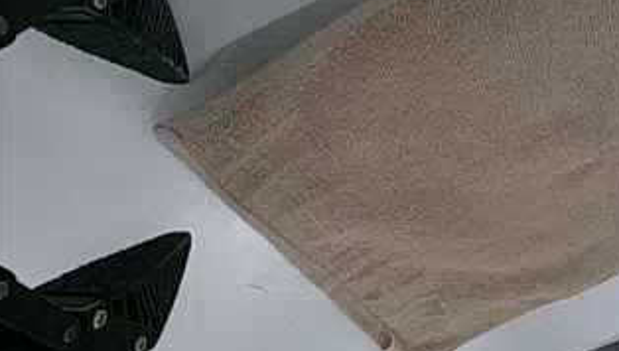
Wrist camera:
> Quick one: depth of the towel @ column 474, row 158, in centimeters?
Depth: 24.5 centimeters.
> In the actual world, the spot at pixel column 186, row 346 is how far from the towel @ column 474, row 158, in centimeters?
Best guess: 25.7 centimeters.
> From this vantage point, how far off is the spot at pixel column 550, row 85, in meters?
Somewhere near 0.220 meters.
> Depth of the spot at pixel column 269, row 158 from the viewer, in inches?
Looks like 9.0 inches.
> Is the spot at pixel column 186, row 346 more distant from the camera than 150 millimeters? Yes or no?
Yes.
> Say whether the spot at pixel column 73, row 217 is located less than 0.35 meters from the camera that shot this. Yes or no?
Yes.
